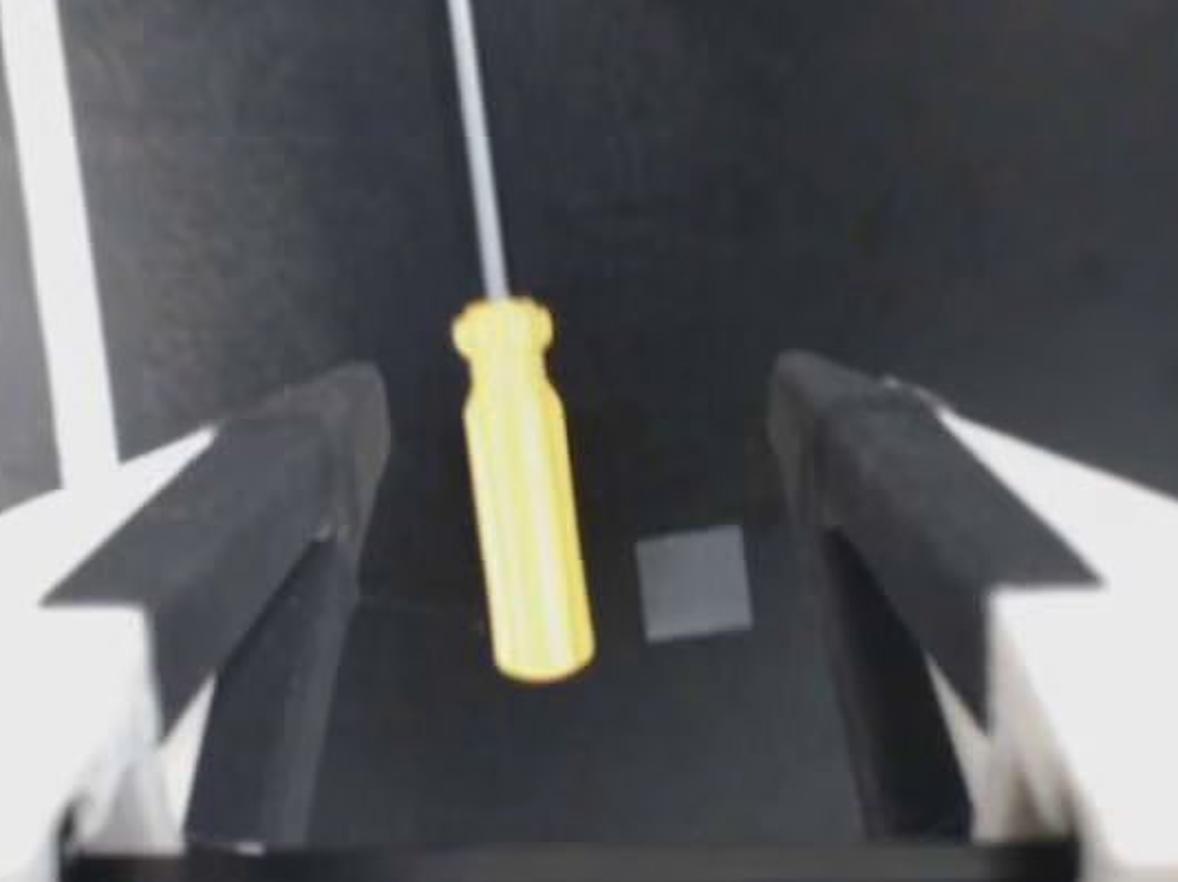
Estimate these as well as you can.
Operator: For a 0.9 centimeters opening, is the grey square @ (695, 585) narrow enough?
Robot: nope
